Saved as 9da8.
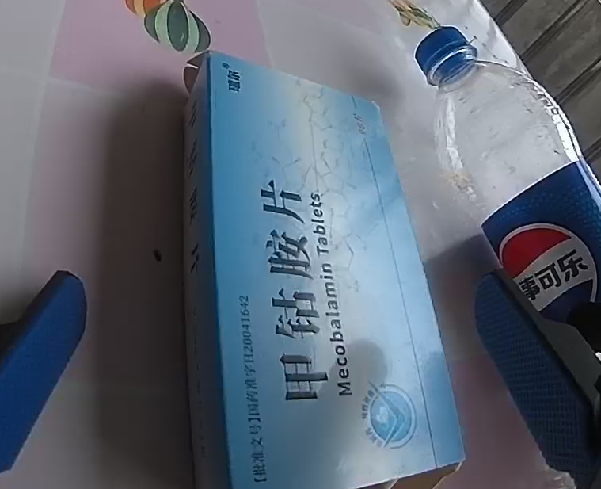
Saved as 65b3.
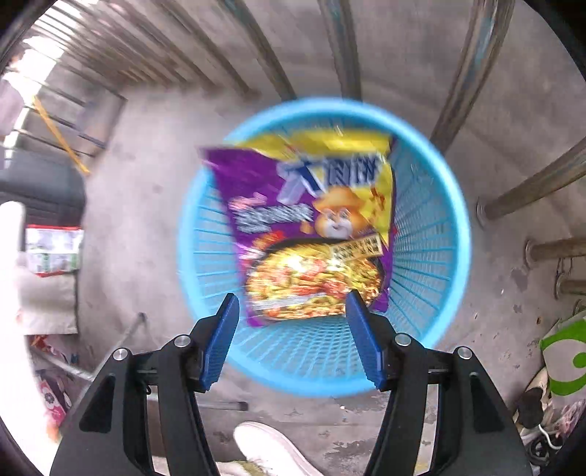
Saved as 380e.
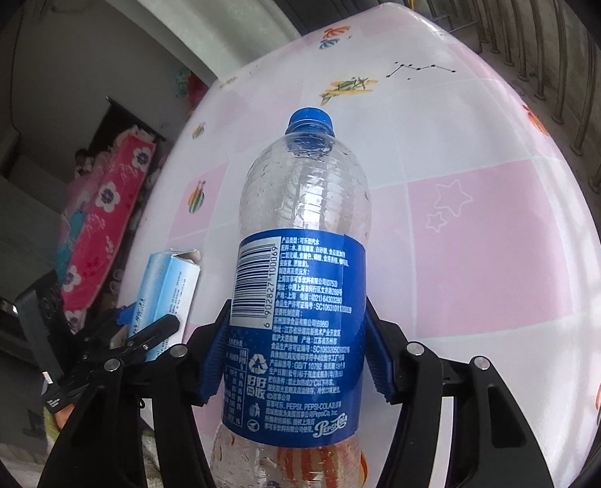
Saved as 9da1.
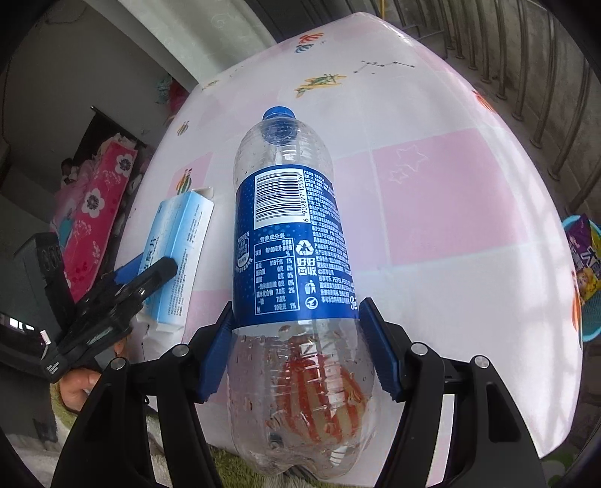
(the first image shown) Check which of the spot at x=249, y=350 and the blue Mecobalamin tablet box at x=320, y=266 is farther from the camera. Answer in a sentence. I think the blue Mecobalamin tablet box at x=320, y=266.
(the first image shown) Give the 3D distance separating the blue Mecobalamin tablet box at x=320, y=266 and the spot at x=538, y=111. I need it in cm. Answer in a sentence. I'd say 13.7 cm.
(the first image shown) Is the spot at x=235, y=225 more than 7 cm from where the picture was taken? yes
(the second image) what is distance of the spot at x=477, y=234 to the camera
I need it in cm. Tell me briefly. Maybe 30.9 cm.
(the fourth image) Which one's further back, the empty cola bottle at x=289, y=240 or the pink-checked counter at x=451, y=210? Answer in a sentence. I'd go with the pink-checked counter.
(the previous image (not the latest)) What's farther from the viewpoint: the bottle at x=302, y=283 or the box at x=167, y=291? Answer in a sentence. The box is deeper.
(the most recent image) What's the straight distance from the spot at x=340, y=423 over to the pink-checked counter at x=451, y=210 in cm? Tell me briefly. 13.0 cm
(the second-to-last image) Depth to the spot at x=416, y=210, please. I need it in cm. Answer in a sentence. It's 13.5 cm away.
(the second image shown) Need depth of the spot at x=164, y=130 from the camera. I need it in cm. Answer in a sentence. The camera is 60.7 cm from the spot at x=164, y=130.
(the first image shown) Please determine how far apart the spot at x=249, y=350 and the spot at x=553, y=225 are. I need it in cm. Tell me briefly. Straight line: 13.8 cm.
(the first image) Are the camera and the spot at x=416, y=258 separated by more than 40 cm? no
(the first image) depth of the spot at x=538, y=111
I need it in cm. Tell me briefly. Looks like 19.6 cm.
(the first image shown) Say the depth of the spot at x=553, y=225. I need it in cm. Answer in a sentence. The camera is 18.0 cm from the spot at x=553, y=225.
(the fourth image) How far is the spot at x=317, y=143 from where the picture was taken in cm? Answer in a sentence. That's 13.2 cm.
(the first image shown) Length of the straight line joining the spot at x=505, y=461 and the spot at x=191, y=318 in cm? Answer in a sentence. It's about 14.1 cm.
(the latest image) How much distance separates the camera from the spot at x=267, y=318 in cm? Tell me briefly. Around 8.4 cm.
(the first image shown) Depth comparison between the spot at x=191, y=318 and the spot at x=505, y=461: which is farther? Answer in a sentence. The spot at x=505, y=461, it's more distant.
